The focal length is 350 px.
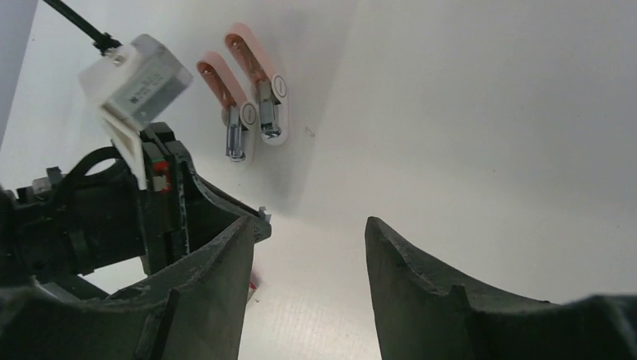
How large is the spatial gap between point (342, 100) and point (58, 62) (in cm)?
50.6

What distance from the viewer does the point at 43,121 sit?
1.800 ft

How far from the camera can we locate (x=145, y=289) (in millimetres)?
75

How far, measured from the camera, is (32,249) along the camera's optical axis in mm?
177

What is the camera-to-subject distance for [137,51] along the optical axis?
16.8 centimetres

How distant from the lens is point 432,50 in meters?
0.289

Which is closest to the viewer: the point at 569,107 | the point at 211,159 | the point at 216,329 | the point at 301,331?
the point at 216,329

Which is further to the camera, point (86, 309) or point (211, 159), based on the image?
point (211, 159)

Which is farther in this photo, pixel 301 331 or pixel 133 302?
pixel 301 331

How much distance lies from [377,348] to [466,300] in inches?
9.41

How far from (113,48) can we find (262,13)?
9.17 inches

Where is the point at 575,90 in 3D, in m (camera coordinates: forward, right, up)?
(0.241, 0.175, 0.061)

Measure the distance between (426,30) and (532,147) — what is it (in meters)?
0.126

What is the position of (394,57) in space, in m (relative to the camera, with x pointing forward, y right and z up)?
(0.302, 0.065, 0.105)

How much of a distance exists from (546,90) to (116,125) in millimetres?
273

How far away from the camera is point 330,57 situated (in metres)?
0.331

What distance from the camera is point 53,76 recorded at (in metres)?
0.551

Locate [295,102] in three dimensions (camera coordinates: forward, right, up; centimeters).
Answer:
(34.1, -2.2, 7.5)

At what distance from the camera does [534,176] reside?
0.805 ft

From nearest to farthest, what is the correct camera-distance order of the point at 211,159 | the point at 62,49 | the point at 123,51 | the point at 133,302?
the point at 133,302 < the point at 123,51 < the point at 211,159 < the point at 62,49

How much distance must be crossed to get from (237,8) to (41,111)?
396 millimetres

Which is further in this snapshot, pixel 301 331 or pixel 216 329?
pixel 301 331

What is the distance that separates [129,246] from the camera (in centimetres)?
20.6
